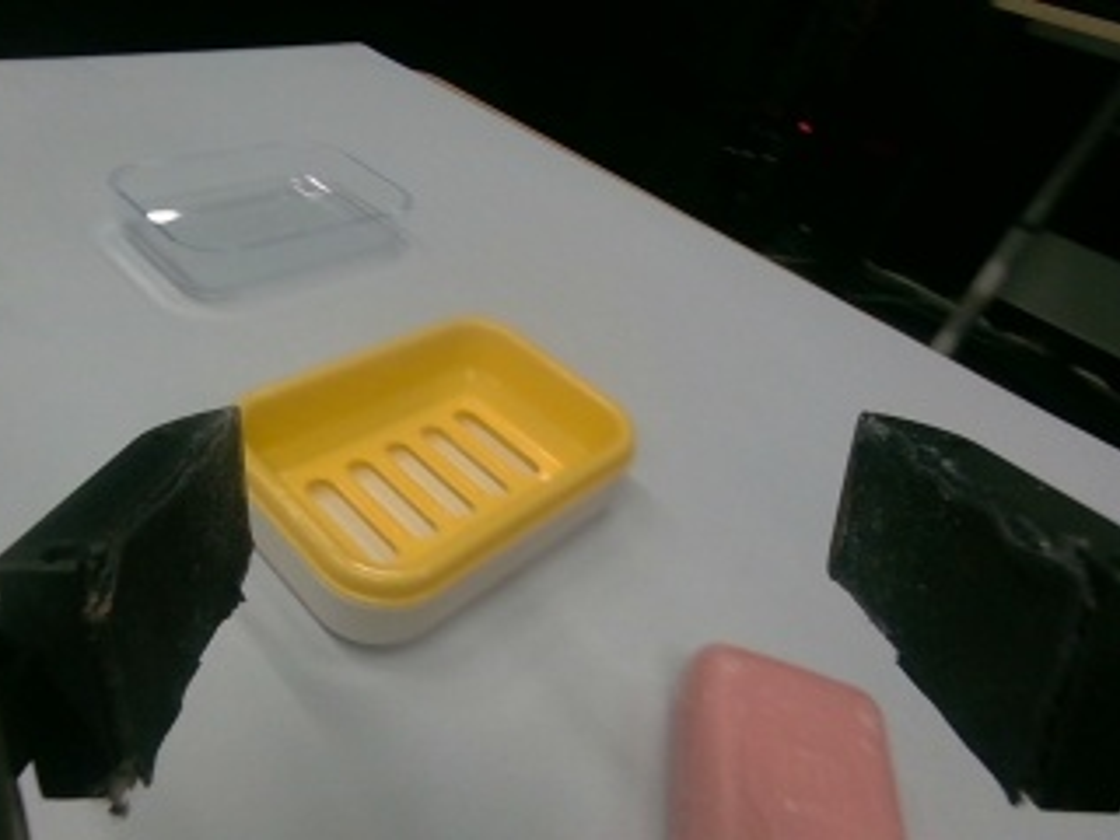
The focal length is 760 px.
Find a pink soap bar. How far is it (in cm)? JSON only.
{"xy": [782, 764], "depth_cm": 18.5}
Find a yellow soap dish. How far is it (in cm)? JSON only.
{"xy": [435, 449], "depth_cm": 28.0}
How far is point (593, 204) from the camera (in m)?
0.505
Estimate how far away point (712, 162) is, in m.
1.670
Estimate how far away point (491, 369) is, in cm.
30.5
